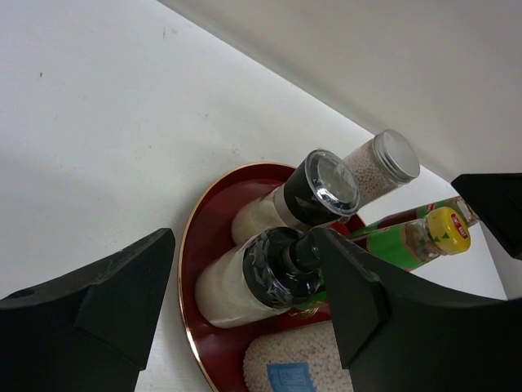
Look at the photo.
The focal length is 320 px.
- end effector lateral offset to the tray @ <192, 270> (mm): 55 to the left
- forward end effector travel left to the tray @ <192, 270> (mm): 58
